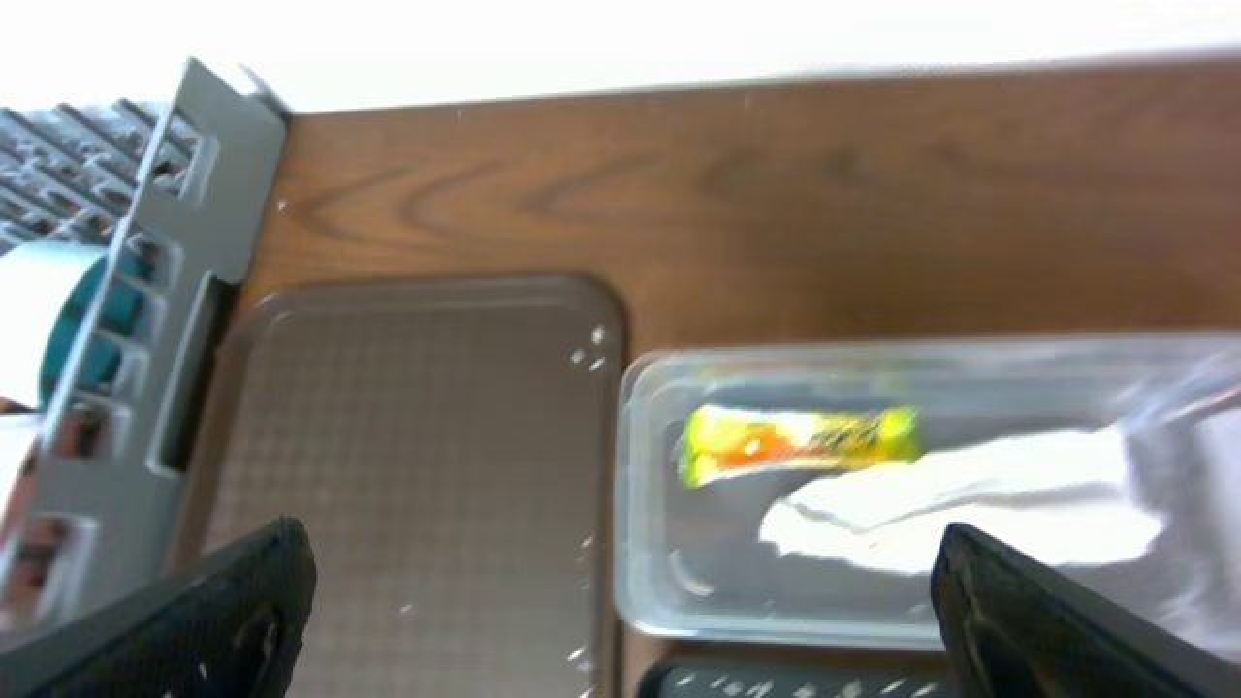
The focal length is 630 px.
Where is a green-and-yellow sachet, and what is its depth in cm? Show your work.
Position in the image: (799, 444)
Edges: (682, 448), (915, 421)
Apparent size = √((915 − 682)² + (448 − 421)²) = 235 px
True size ≈ 13.5 cm
Distance = focal length × true size ÷ apparent size = 630 × 13.5 ÷ 235 = 36.2 cm
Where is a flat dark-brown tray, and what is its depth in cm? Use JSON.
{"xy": [406, 483], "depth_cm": 41.6}
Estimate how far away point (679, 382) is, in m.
0.403
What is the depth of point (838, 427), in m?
0.363
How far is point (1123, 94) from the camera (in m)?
0.441
